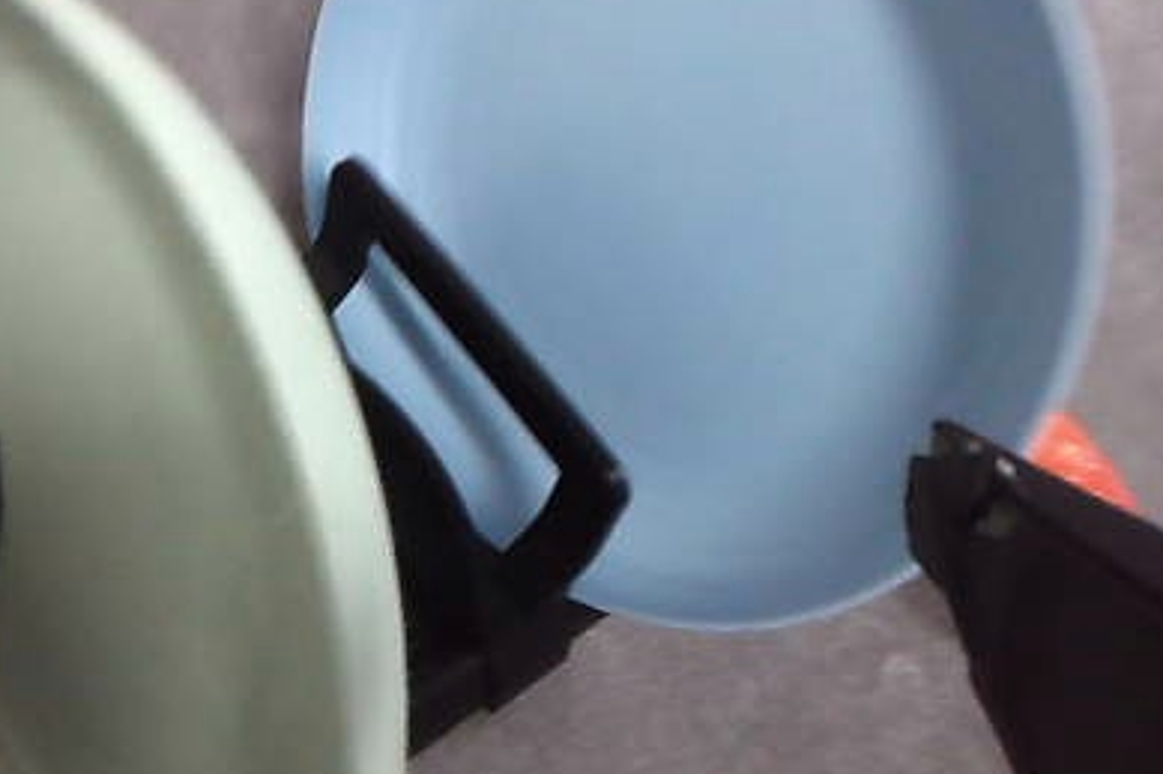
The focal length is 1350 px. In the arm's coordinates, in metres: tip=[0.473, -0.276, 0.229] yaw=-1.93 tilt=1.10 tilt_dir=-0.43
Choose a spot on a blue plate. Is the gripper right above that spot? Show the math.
Blue plate: pixel (713, 168)
Where the gripper would land: (413, 683)
Gap right in the image ≈ 0.071 m
Gap up in the image ≈ 0.145 m
Image right, in the arm's axes = (cos(yaw), sin(yaw)) = (cos(-1.93), sin(-1.93)) = (-0.352, -0.936)
Image up, in the arm's axes = (-sin(yaw), cos(yaw)) = (0.936, -0.352)
Move = gap right × image right + gap up × image up = 0.071 × (-0.352, -0.936) + 0.145 × (0.936, -0.352) = (0.111, -0.117) m
Goal = tip + move = (0.473, -0.276) + (0.111, -0.117) = (0.584, -0.393) m
Distance to move = √(0.111² + (-0.117)²) = 0.161 m
Lined up (within 0.02 m)? 0.161 ≥ 0.02, so no
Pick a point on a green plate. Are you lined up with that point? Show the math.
Green plate: pixel (40, 410)
Where the gripper would land: (413, 683)
Gap right in the image ≈ -0.061 m
Gap up in the image ≈ 0.059 m
Image right, in the arm's axes = (cos(yaw), sin(yaw)) = (cos(-1.93), sin(-1.93)) = (-0.352, -0.936)
Image up, in the arm's axes = (-sin(yaw), cos(yaw)) = (0.936, -0.352)
Move = gap right × image right + gap up × image up = -0.061 × (-0.352, -0.936) + 0.059 × (0.936, -0.352) = (0.077, 0.036) m
Goal = tip + move = (0.473, -0.276) + (0.077, 0.036) = (0.550, -0.240) m
Distance to move = √(0.077² + 0.036²) = 0.085 m
Lined up (within 0.02 m)? 0.085 ≥ 0.02, so no
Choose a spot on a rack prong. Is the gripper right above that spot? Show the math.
Rack prong: pixel (512, 363)
Where the gripper would land: (413, 683)
Gap right in the image ≈ 0.028 m
Gap up in the image ≈ 0.108 m
Image right, in the arm's axes = (cos(yaw), sin(yaw)) = (cos(-1.93), sin(-1.93)) = (-0.352, -0.936)
Image up, in the arm's axes = (-sin(yaw), cos(yaw)) = (0.936, -0.352)
Move = gap right × image right + gap up × image up = 0.028 × (-0.352, -0.936) + 0.108 × (0.936, -0.352) = (0.091, -0.064) m
Goal = tip + move = (0.473, -0.276) + (0.091, -0.064) = (0.564, -0.340) m
Distance to move = √(0.091² + (-0.064)²) = 0.111 m
Lined up (within 0.02 m)? 0.111 ≥ 0.02, so no
